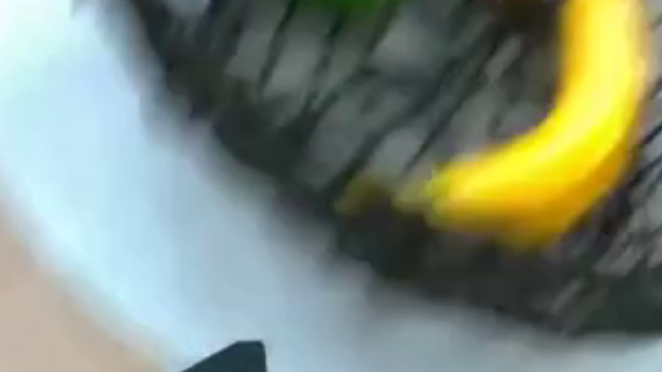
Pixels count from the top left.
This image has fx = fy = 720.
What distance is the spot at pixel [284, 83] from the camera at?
I'd estimate 29 centimeters.
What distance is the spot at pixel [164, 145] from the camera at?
I'd estimate 27 centimeters.
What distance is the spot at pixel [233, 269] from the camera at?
I'd estimate 25 centimeters.
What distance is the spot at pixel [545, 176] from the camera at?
I'd estimate 24 centimeters.
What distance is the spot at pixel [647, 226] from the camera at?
I'd estimate 30 centimeters.
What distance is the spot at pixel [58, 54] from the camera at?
I'd estimate 27 centimeters.
